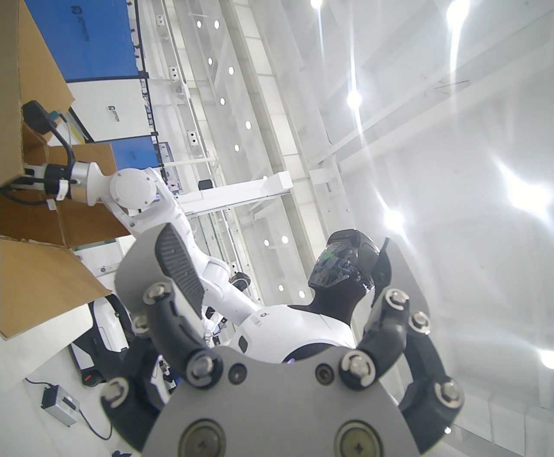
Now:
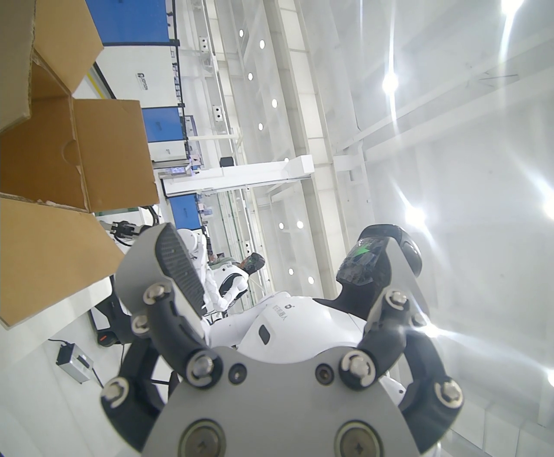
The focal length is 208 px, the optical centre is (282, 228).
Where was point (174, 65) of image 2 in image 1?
[144, 94]
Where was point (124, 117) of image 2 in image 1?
[97, 158]
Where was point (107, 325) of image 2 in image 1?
[91, 364]
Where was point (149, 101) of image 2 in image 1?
[122, 131]
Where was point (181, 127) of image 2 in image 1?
[156, 155]
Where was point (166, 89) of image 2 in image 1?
[138, 119]
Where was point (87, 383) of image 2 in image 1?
[75, 425]
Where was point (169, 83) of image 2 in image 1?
[141, 113]
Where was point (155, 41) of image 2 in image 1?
[124, 75]
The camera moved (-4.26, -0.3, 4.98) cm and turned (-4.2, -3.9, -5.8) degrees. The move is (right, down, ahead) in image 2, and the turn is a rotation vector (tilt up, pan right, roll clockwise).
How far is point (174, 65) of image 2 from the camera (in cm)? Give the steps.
In image 1: (144, 94)
Lens distortion: too large to triangulate
Depth ≈ 265.7 cm
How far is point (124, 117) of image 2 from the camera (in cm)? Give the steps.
In image 1: (97, 158)
Lens distortion: too large to triangulate
Depth ≈ 41.4 cm
